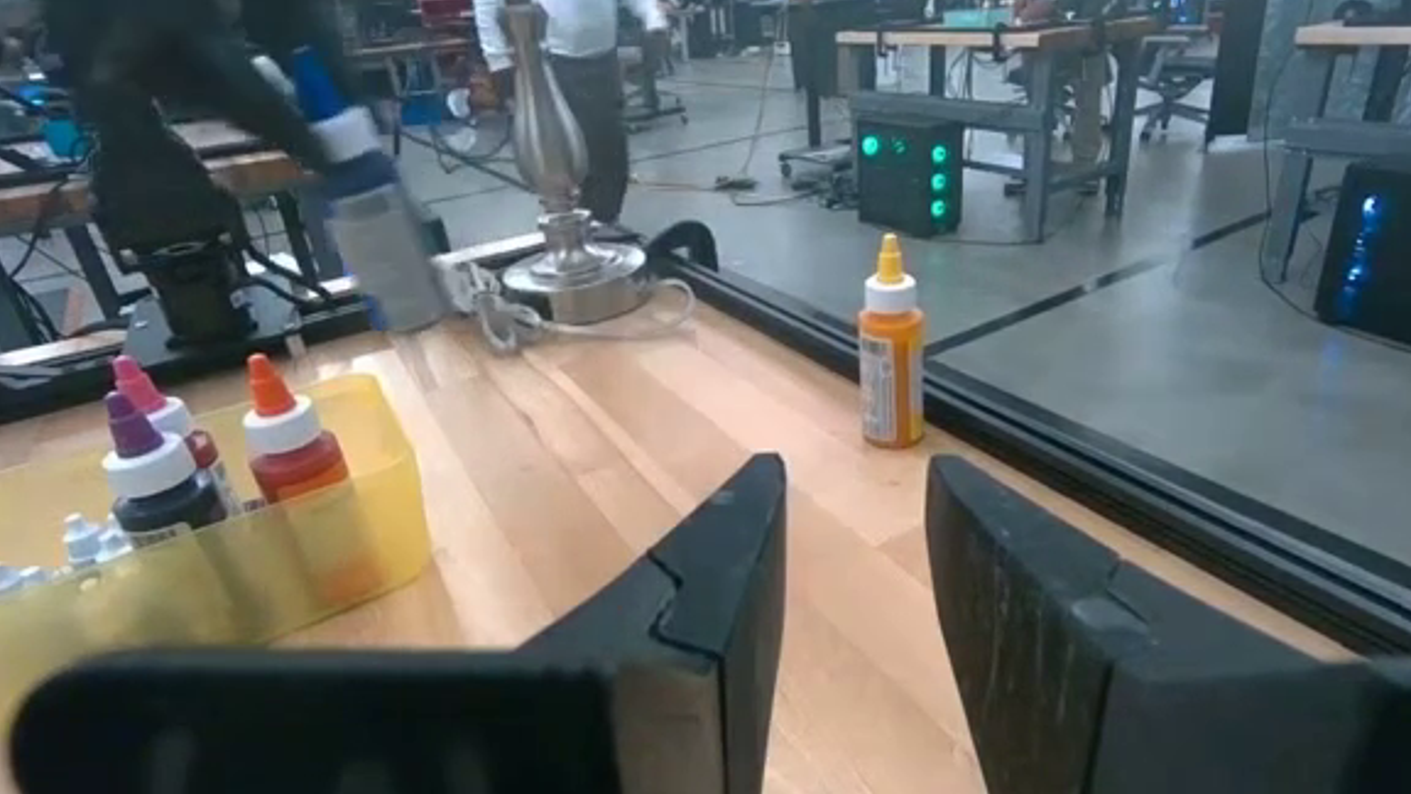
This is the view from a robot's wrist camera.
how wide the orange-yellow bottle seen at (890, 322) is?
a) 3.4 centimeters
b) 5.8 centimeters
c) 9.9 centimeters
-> a
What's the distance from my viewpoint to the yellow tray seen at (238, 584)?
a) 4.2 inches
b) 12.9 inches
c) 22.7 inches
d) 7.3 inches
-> b
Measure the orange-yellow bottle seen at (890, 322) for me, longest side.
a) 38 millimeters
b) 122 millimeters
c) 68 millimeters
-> b
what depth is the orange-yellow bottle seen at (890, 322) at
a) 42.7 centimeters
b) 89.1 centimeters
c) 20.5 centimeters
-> a
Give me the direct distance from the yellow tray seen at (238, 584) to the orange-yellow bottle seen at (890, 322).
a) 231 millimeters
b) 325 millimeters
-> b
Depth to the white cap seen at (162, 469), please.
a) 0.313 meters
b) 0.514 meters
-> a
